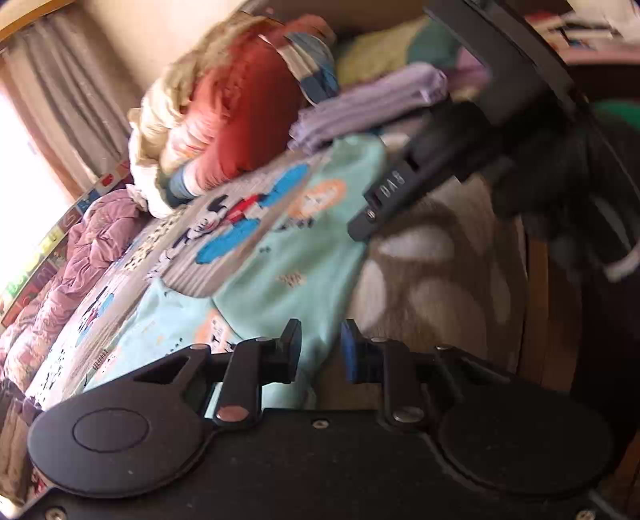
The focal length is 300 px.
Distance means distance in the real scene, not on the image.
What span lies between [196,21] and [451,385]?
1.64 m

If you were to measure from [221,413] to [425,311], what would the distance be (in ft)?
0.43

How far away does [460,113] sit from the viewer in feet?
0.35

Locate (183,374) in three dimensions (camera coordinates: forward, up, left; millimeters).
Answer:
(74, -33, 39)

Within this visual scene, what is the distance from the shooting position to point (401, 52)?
478 mm

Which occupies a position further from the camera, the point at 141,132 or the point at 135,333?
the point at 141,132

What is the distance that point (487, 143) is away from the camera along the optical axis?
111 millimetres

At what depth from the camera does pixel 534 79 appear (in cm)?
8.2

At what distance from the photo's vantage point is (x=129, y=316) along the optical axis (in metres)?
0.41

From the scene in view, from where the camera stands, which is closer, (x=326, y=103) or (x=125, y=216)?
(x=326, y=103)

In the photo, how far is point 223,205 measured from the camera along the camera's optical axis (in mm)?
571

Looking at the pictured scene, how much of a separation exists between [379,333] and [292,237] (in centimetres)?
12.4

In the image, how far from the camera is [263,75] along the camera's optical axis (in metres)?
0.60

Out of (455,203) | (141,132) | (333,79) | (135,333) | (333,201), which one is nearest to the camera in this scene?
(455,203)

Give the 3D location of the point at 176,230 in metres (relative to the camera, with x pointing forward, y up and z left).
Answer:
(0.678, 0.069, 0.361)

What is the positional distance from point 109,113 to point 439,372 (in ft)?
6.85

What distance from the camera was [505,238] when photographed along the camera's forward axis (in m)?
0.23
